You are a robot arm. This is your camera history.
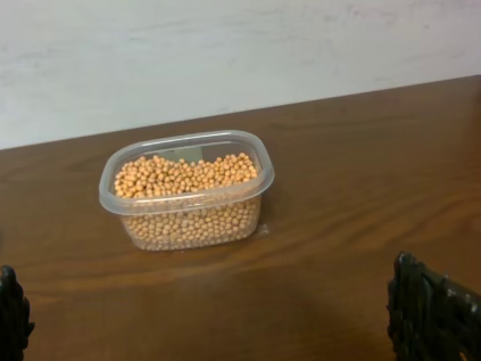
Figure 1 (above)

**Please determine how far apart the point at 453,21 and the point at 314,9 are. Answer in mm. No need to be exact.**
239mm

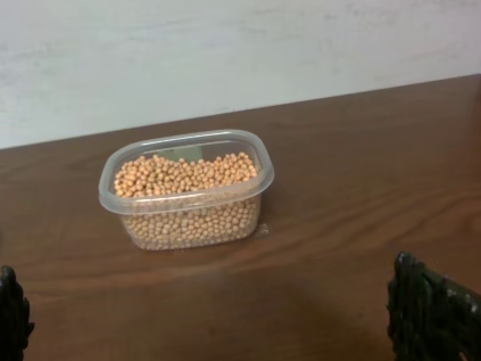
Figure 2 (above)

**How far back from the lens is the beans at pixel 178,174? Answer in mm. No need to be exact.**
363mm

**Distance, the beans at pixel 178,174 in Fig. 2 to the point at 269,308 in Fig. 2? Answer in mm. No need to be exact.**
151mm

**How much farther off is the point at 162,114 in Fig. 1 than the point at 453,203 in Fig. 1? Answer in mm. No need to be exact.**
213mm

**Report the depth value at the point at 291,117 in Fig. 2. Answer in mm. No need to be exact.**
589mm

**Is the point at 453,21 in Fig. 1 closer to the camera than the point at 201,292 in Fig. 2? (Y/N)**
N

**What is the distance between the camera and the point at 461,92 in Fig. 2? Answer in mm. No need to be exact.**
623mm

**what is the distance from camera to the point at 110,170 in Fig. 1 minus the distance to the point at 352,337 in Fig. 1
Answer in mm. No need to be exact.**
79mm

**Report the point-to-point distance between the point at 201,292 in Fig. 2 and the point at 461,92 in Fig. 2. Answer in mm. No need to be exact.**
549mm

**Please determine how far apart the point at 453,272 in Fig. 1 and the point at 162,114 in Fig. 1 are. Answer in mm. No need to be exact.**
454mm

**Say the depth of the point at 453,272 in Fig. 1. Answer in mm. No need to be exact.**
317mm

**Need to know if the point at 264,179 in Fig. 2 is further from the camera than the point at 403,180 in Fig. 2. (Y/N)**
N

